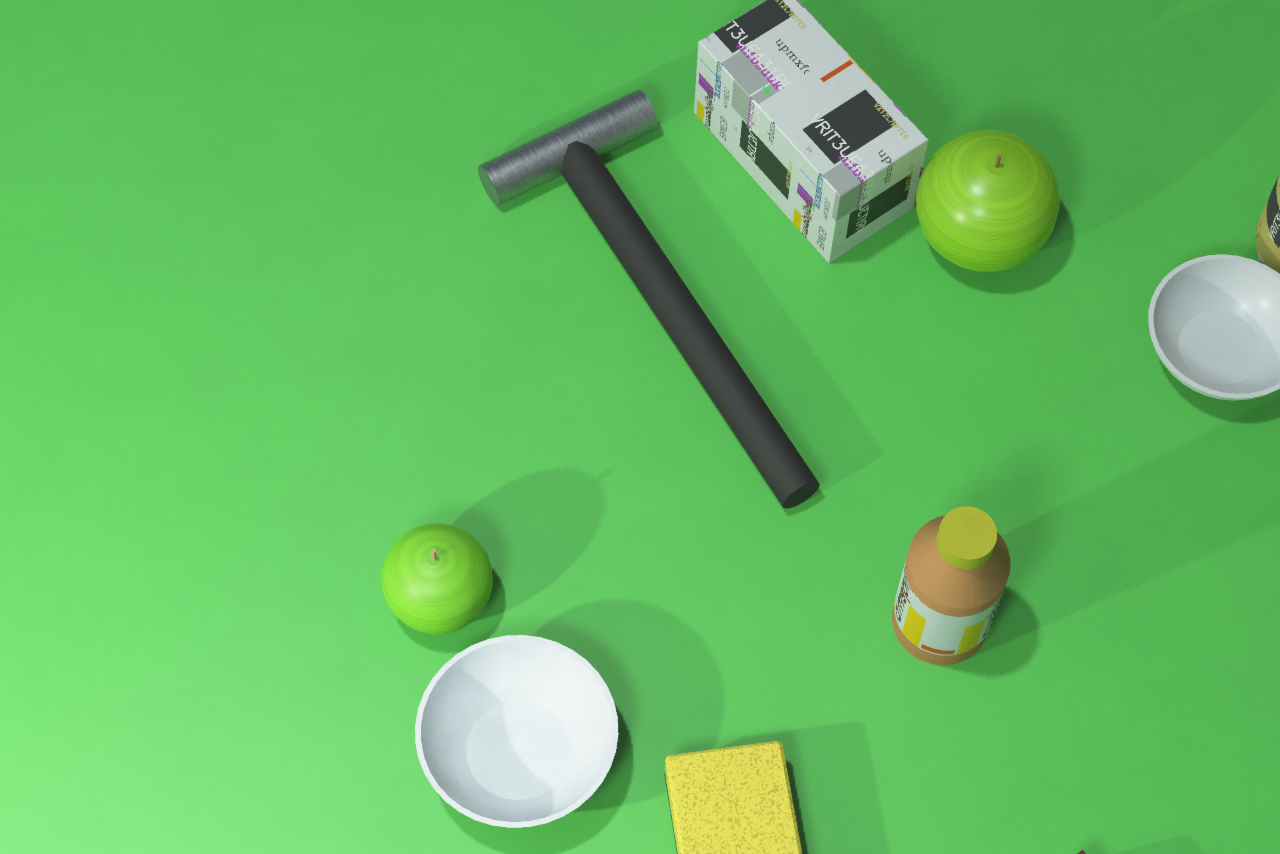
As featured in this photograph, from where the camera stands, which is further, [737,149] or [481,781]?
[737,149]

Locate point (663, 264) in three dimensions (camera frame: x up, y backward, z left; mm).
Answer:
(95, -1500, -14)

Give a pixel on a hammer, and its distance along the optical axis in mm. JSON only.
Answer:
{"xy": [652, 273], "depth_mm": 1496}

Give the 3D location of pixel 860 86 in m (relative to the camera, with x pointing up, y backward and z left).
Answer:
(0.199, -1.494, -0.129)

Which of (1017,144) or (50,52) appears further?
(50,52)

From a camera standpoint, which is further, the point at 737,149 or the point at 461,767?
the point at 737,149

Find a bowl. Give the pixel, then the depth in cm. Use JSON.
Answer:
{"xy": [1219, 326], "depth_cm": 151.0}

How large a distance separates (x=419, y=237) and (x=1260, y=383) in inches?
19.78

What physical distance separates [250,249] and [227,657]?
26.0cm

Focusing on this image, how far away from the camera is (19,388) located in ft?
4.870

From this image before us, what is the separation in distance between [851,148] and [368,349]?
0.305 metres

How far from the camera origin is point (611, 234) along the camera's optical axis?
4.963 feet

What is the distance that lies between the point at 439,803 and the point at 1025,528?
14.40 inches

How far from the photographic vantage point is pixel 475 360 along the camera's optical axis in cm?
149.7

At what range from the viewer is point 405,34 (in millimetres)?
1599

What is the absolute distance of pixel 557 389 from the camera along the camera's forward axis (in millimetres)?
1489

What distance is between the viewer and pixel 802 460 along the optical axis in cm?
144.9

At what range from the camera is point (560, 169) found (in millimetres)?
1537

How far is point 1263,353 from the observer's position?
150.2 cm
